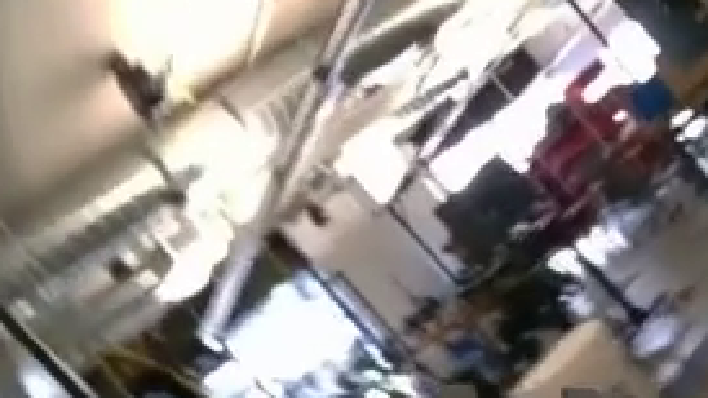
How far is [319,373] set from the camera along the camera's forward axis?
4.789 m

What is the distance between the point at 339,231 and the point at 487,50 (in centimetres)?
133.9

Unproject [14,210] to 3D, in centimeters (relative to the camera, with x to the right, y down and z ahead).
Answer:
(-177.3, 7.4, 462.6)

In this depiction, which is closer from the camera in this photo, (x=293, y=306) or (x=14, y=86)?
(x=14, y=86)

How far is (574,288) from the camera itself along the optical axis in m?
4.683

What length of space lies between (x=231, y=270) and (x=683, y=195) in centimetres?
263.1

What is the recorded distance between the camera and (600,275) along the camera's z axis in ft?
15.281

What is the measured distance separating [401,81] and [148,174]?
1521 millimetres

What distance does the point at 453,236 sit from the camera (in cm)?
480.8

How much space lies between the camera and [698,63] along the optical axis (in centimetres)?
309.2

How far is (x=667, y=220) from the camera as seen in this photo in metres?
4.654

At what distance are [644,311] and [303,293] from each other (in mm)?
1969

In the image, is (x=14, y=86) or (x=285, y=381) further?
(x=285, y=381)

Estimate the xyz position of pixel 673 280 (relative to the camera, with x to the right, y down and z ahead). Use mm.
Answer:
(1845, 466, 4651)

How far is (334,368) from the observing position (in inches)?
188.34

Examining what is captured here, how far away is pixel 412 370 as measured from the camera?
4741 mm

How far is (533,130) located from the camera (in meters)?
4.761

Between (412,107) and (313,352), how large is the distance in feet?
4.996

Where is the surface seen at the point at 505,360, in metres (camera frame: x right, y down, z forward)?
(0.873, 0.928, 4.694)

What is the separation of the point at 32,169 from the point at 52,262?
0.620m
